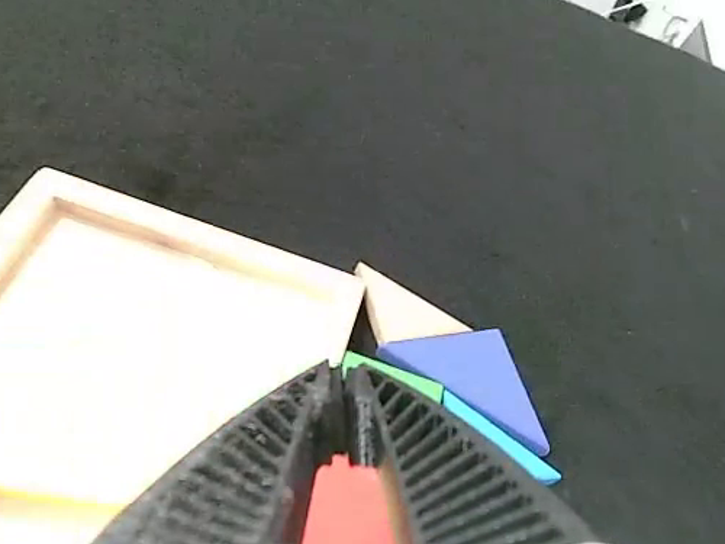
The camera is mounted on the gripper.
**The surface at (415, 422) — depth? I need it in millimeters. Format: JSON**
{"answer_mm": 113}

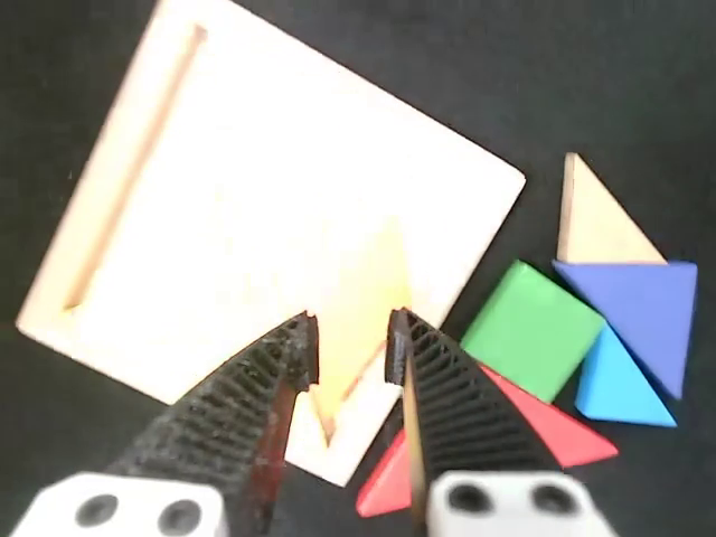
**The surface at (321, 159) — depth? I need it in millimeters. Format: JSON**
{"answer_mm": 167}

